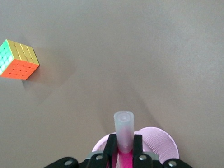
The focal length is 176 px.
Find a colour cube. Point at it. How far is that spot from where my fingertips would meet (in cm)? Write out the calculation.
Where the fingertips would meet: at (125, 152), depth ≈ 16.4 cm
Colour cube: at (16, 59), depth ≈ 36.0 cm
Ahead = object depth − fingertip depth = 36.0 − 16.4 = 19.6 cm
Right of the fingertips ≈ -23.9 cm
Down from the fingertips ≈ -11.7 cm
Straight-line distance = √(ahead² + right² + down²) = √(19.6² + (-23.9)² + (-11.7)²) = 33.0 cm
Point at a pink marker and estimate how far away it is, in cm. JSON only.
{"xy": [124, 133], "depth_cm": 14.4}
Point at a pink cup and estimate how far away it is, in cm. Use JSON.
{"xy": [159, 138], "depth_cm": 24.0}
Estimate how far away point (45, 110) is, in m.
0.386
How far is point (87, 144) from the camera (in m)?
0.327
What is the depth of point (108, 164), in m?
0.115
